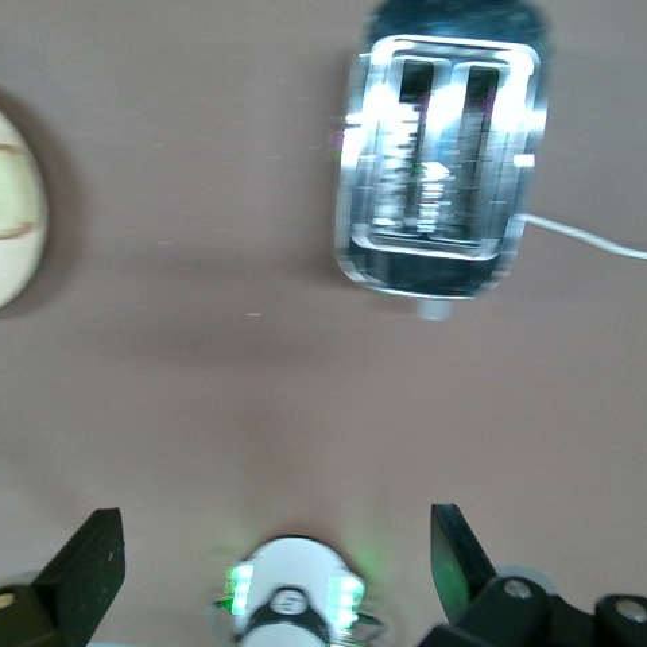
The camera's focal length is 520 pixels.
toaster in frame: yes
